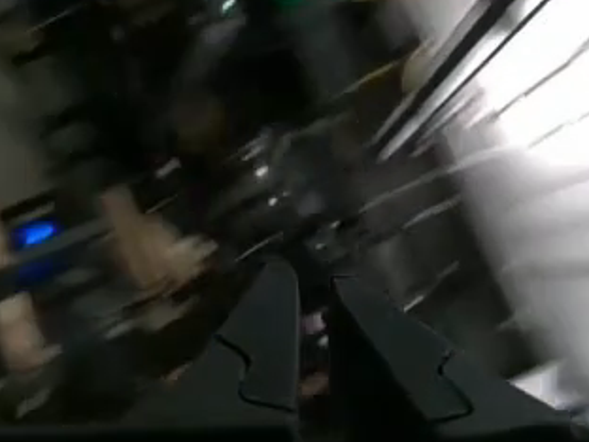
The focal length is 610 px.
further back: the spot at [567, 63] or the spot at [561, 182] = spot at [561, 182]
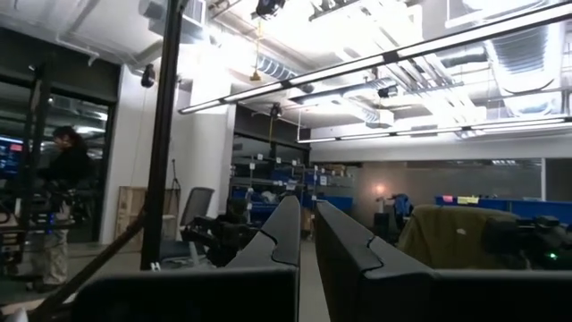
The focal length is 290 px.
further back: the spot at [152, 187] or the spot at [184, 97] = spot at [184, 97]
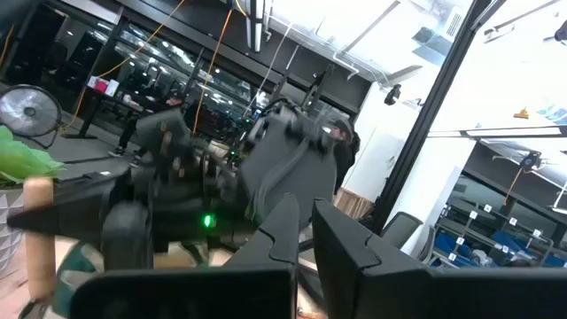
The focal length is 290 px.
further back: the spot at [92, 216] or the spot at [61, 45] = spot at [61, 45]
